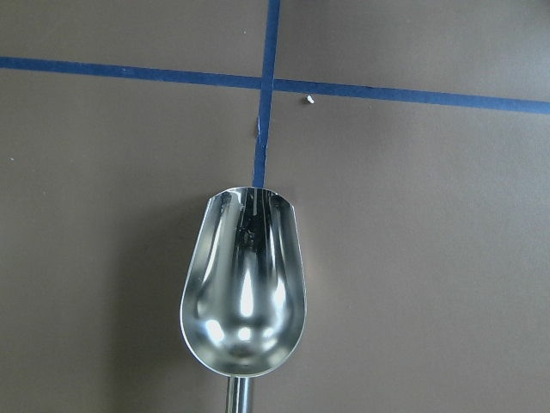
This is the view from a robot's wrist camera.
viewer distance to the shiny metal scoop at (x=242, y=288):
31.5 centimetres
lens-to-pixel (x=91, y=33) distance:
33.9 centimetres
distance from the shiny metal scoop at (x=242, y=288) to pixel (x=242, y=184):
8.8 centimetres
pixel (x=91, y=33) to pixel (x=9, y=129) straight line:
10.9 centimetres
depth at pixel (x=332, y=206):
34.1 centimetres
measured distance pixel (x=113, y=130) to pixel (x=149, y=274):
12.8 centimetres
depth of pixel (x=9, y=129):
34.3 centimetres
